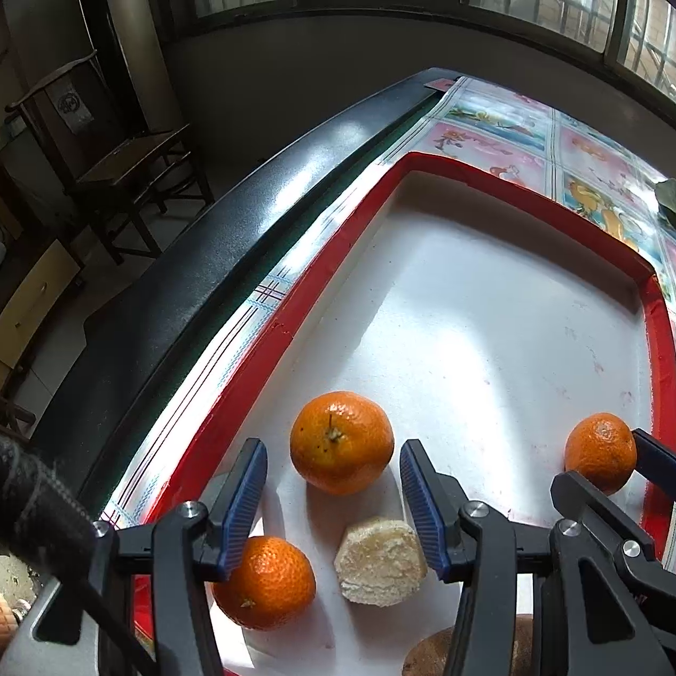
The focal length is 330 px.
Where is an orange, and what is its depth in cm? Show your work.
Location: (341, 437)
Edge pixels: (295, 419), (387, 465)
Span in the image = √((387 - 295)² + (465 - 419)²) = 103 px
Physical span ≈ 3.4 cm
Depth = focal length · physical span / span in the image = 330 · 3.4 / 103 = 10.9 cm
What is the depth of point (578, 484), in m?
0.09
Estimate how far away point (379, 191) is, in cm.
17.4
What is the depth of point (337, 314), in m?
0.16
